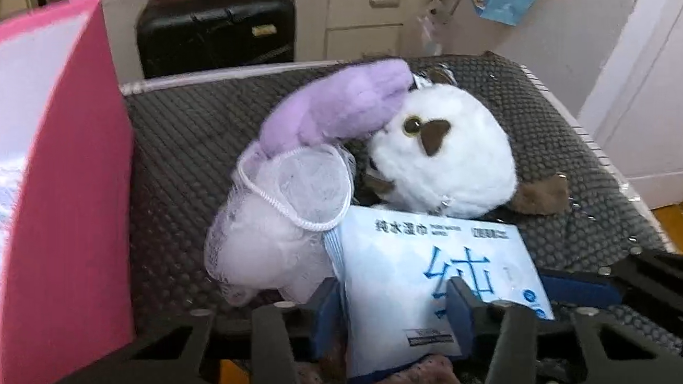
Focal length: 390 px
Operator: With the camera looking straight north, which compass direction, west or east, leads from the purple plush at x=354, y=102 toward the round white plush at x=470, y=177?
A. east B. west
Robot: A
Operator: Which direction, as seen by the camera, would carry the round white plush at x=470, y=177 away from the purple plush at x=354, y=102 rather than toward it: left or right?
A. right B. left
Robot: A
